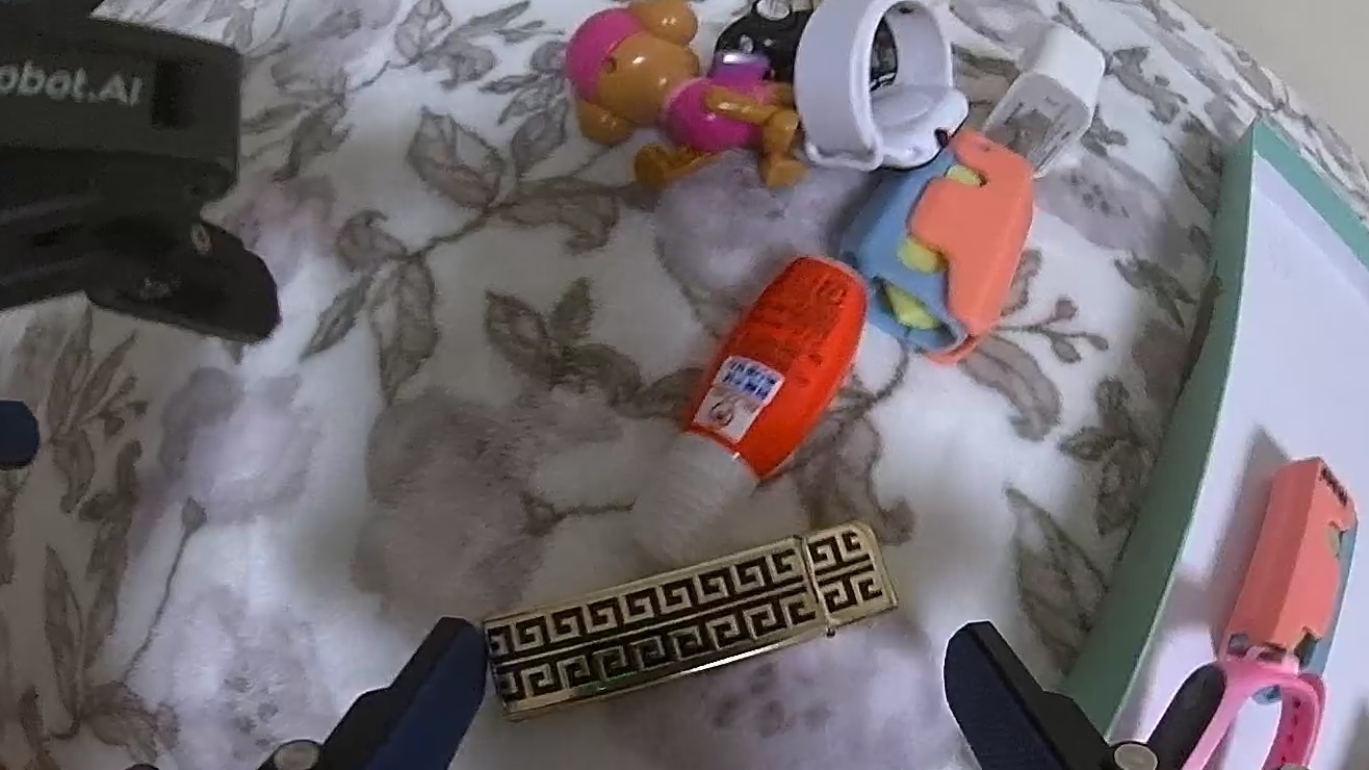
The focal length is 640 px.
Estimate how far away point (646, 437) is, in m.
0.146
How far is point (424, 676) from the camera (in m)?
0.087
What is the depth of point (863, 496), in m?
0.143
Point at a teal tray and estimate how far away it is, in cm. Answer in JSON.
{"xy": [1189, 432], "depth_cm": 13.4}
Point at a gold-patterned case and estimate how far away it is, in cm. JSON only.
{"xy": [690, 621], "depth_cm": 11.9}
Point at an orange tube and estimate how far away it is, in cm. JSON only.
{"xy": [783, 361], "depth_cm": 13.2}
